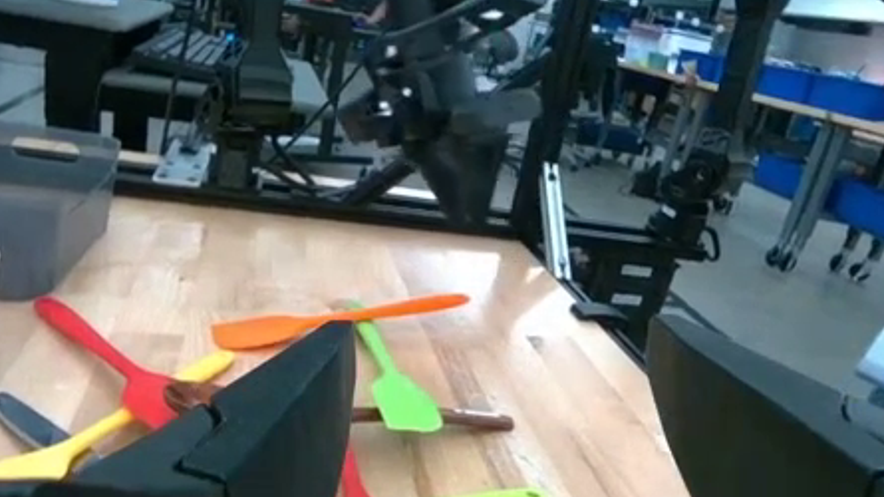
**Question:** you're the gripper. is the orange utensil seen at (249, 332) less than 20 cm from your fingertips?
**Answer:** no

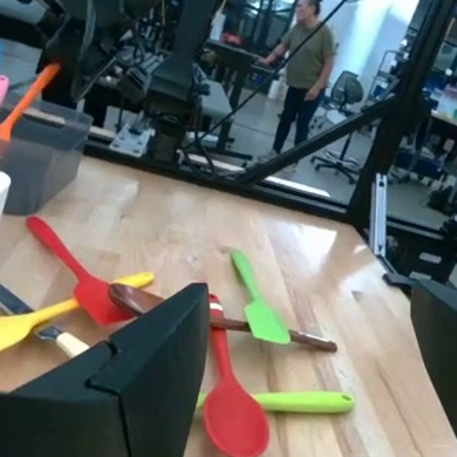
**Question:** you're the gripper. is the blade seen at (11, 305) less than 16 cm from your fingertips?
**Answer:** no

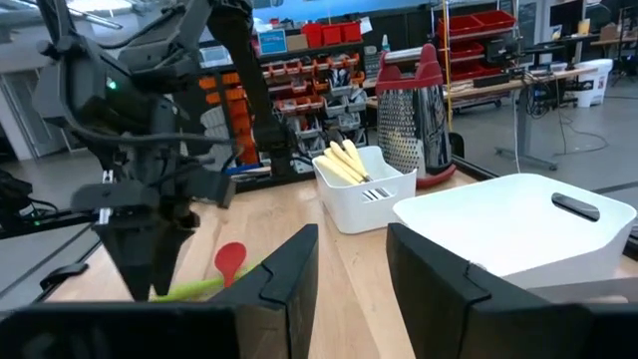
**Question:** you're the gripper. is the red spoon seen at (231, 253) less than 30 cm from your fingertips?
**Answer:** no

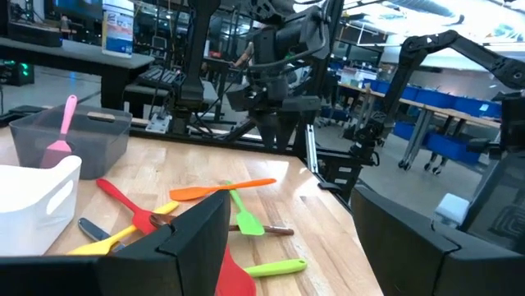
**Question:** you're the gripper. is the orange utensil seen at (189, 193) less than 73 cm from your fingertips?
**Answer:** yes

